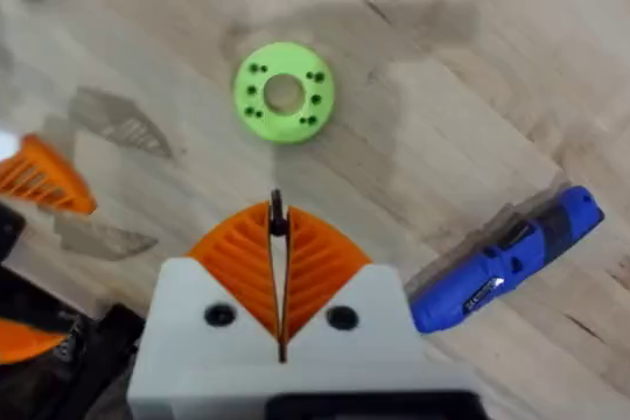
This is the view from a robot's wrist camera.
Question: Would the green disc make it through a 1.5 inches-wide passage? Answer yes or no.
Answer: no

